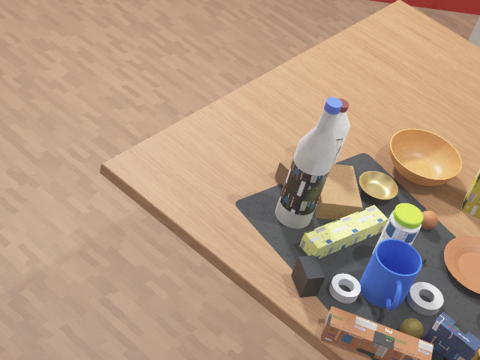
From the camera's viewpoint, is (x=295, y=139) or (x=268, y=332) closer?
(x=295, y=139)

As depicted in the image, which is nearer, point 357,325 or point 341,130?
point 357,325

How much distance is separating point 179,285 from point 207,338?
8.58 inches

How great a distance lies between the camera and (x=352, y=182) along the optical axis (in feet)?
6.02

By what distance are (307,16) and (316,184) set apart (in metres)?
2.62

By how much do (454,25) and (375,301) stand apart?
10.002 feet

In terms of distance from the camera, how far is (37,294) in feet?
8.71

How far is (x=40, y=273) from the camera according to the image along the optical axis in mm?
2716

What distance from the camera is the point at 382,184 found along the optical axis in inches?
75.34

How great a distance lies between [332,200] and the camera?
178.1 centimetres

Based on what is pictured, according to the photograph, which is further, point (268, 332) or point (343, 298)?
point (268, 332)

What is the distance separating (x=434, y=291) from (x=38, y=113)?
1984mm

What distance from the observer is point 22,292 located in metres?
2.65

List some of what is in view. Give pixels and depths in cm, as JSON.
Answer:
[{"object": "box", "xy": [339, 194], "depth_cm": 179.9}, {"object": "bowl", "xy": [424, 157], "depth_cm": 201.3}]

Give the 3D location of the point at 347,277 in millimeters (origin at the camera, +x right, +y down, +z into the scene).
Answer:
(207, 187, 1671)

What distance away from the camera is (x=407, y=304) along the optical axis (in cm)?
168.0

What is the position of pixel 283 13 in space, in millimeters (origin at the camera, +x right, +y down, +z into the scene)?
(210, -797, 4144)

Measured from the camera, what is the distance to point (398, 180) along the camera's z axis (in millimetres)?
1947
